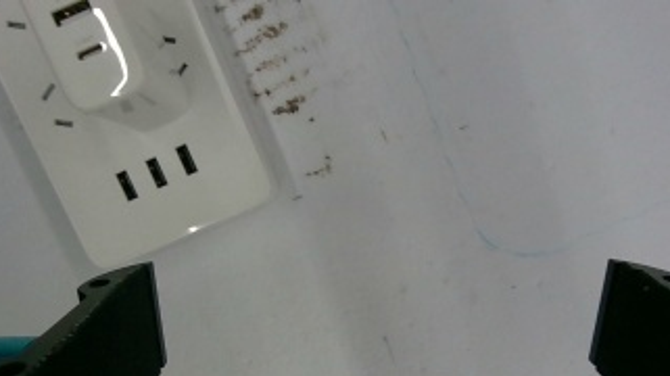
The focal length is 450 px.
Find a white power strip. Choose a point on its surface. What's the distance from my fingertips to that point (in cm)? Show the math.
Where the fingertips would meet: at (362, 284), depth ≈ 11.2 cm
White power strip: at (153, 178), depth ≈ 19.0 cm
Ahead = object depth - fingertip depth = 19.0 - 11.2 = 7.8 cm
Right of the fingertips ≈ -8.1 cm
Down from the fingertips ≈ -3.9 cm
Straight-line distance = √(ahead² + right² + down²) = √(7.8² + (-8.1)² + (-3.9)²) = 11.9 cm
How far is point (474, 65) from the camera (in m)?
0.21
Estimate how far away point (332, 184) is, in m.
0.22
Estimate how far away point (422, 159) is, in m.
0.22
